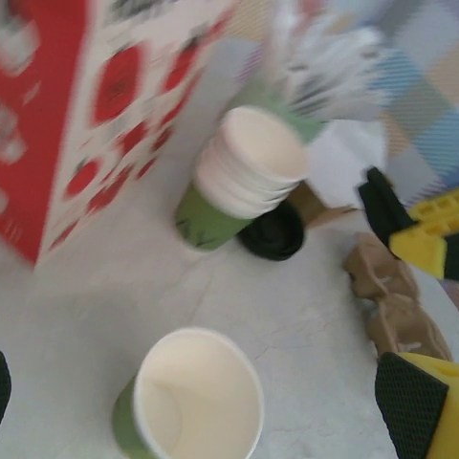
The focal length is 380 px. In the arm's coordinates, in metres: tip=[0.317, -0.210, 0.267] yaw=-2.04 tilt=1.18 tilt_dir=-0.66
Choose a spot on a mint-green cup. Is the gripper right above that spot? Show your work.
Mint-green cup: at (191, 404)
Where the gripper would land: below the image
Gap right in the image: about 0.100 m
Gap up in the image: about 0.054 m
Image right, in the arm's axes = (cos(yaw), sin(yaw)) = (cos(-2.04), sin(-2.04)) = (-0.452, -0.892)
Image up, in the arm's axes = (-sin(yaw), cos(yaw)) = (0.892, -0.452)
Move = gap right * image right + gap up * image up = 0.100 * (-0.452, -0.892) + 0.054 * (0.892, -0.452) = (0.003, -0.114) m
Target = tip + move = (0.317, -0.210) + (0.003, -0.114) = (0.320, -0.324) m
Distance to move = sqrt(0.003^2 + (-0.114)^2) = 0.114 m
Lined up (within 0.02 m)? 0.114 >= 0.02, so no
